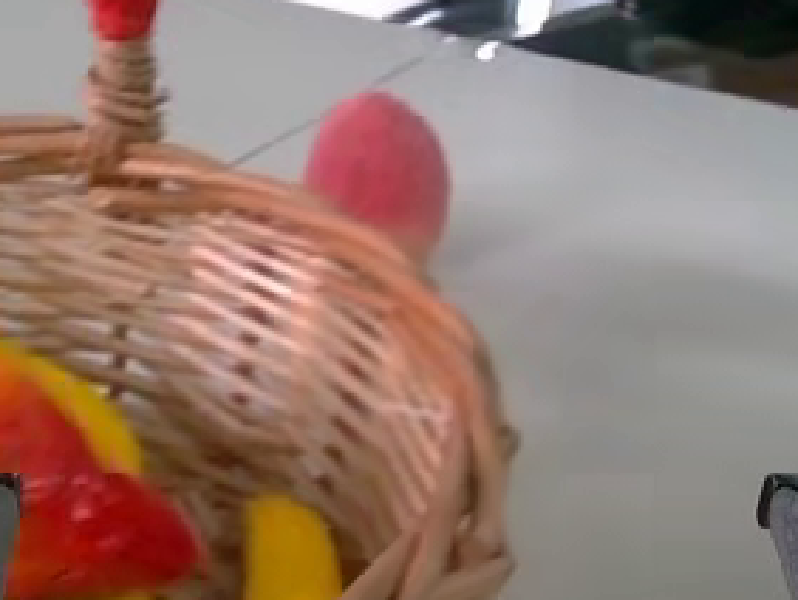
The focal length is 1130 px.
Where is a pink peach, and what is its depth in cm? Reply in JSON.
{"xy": [377, 165], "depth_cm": 41.7}
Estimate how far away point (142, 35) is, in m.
0.239
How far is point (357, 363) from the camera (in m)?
0.240
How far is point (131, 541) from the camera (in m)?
0.204
